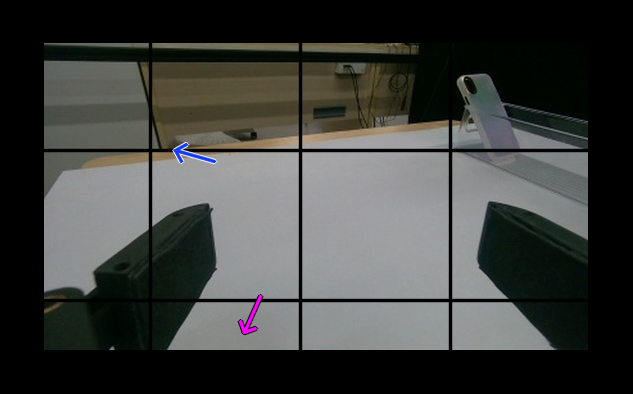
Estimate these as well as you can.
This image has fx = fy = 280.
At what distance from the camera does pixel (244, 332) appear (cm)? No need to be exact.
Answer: Approx. 17 centimetres
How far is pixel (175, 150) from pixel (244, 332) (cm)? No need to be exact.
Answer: Approx. 39 centimetres
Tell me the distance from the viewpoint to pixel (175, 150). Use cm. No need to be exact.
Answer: Approx. 47 centimetres
